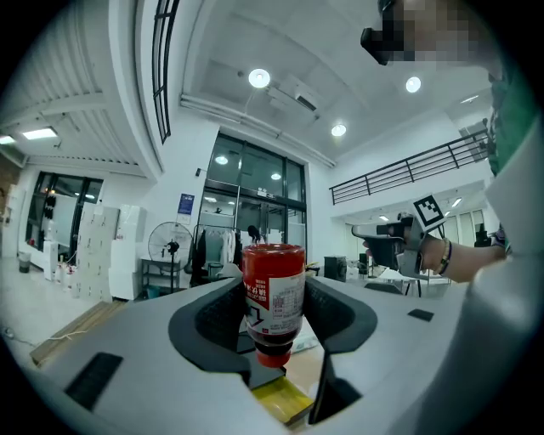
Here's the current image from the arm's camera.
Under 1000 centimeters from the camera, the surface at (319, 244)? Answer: Yes
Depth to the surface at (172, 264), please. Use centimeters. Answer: 182.0 centimeters.
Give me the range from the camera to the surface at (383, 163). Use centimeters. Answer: That's 391.3 centimeters.
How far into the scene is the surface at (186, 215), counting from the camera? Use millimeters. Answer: It's roughly 2670 millimeters from the lens.
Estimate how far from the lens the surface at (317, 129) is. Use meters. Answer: Approximately 4.922 meters.
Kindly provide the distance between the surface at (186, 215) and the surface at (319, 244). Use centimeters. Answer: Looks like 458.7 centimeters.
